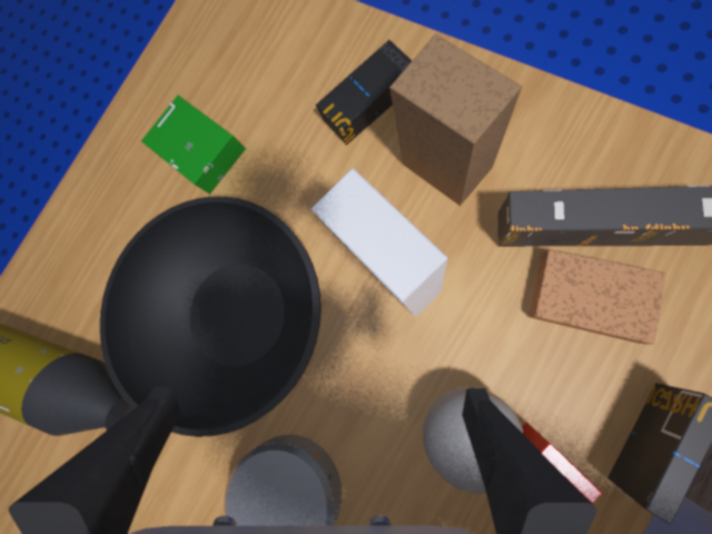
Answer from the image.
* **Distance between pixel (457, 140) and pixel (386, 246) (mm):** 97 mm
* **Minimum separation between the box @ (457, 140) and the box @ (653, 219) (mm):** 27 mm
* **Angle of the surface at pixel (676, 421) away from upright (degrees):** 0°
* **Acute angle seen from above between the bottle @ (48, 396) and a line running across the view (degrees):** 16°
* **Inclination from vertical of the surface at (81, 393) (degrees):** 49°
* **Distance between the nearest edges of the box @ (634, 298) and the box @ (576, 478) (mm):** 76 mm
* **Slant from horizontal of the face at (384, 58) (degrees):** 0°
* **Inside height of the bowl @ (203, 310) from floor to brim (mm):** 51 mm
